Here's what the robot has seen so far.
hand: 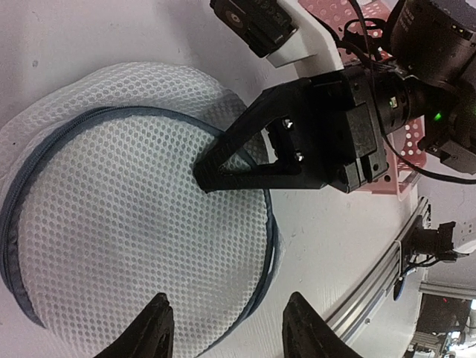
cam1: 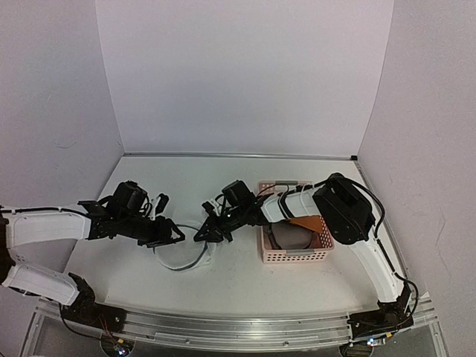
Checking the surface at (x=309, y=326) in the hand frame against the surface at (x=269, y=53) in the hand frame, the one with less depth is the surface at (x=309, y=326) in the hand frame.
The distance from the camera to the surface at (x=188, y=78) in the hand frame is 160 mm.
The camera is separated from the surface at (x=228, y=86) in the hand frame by 209 mm.
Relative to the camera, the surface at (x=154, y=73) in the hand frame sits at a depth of 149 mm.
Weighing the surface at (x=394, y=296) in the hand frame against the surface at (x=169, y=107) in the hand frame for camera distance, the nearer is the surface at (x=169, y=107) in the hand frame.
